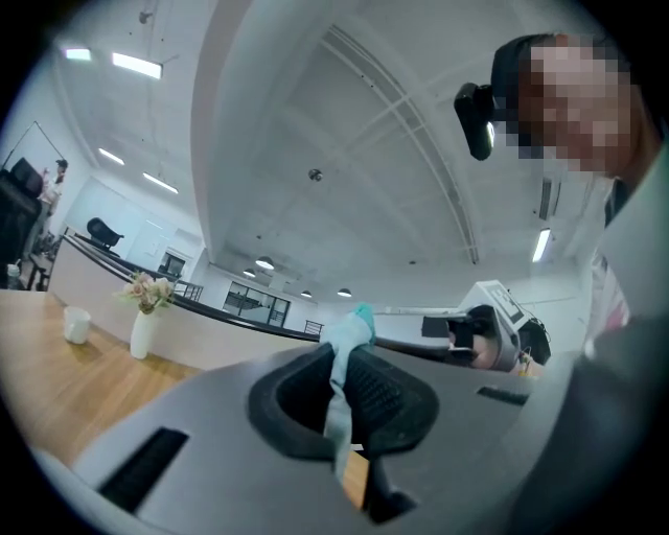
The fabric at pixel (347, 340) or the spot at pixel (249, 341): which one is farther away from the camera? Answer in a sentence. Depth comparison of the fabric at pixel (347, 340) and the spot at pixel (249, 341): the farther is the spot at pixel (249, 341).
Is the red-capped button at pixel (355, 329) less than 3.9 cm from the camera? I can't answer that: there isn't a red-capped button in the photo.
How far away does the spot at pixel (263, 136) sit from the point where this was shot, in cm? Answer in a sentence. The distance from the camera to the spot at pixel (263, 136) comes out to 211 cm.
distance camera the spot at pixel (258, 167)
In cm, please. Answer in a sentence. The spot at pixel (258, 167) lies at roughly 278 cm from the camera.
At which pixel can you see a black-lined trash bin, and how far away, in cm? I can't see the black-lined trash bin here.
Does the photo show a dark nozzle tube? No
